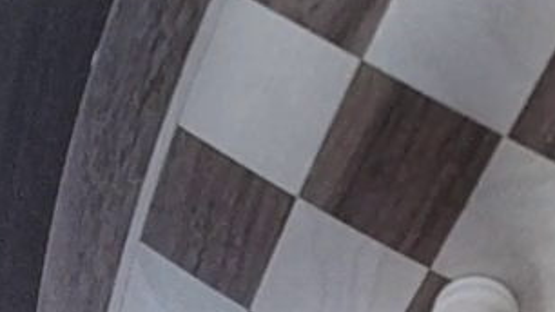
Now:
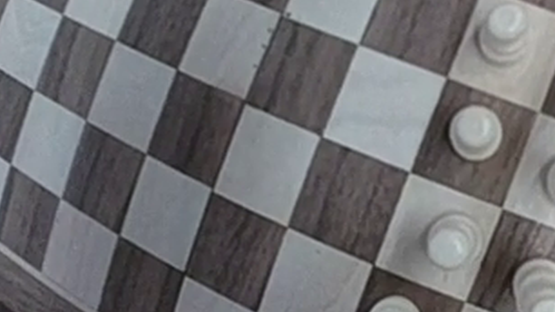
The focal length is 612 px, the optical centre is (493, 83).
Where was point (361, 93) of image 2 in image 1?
out of view
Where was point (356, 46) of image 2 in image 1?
out of view
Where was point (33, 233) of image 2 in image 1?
out of view
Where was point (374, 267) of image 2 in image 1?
out of view
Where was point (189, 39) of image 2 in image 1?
out of view
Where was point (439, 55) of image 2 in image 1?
out of view
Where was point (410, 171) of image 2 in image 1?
out of view
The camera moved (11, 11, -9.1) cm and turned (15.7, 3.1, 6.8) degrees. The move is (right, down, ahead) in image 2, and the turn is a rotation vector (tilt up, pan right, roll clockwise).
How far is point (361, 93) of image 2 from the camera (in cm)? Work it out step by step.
In image 1: out of view, so can't triangulate
Depth ≈ 18.4 cm
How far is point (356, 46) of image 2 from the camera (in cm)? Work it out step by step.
In image 1: out of view, so can't triangulate
Depth ≈ 18.6 cm
